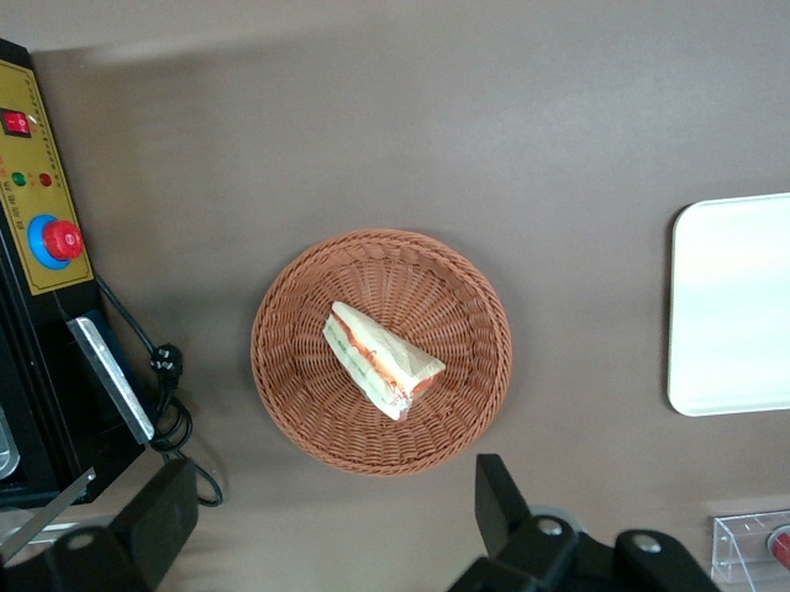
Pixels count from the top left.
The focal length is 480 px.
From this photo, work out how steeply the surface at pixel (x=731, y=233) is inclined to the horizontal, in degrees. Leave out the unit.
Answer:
2
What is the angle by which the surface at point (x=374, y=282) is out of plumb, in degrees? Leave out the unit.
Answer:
85
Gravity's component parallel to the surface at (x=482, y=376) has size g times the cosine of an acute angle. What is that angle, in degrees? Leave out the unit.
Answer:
36
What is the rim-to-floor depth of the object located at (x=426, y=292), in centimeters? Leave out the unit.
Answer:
4.4
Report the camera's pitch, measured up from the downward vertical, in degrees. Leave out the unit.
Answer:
12
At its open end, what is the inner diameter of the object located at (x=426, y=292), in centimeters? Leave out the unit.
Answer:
27.6
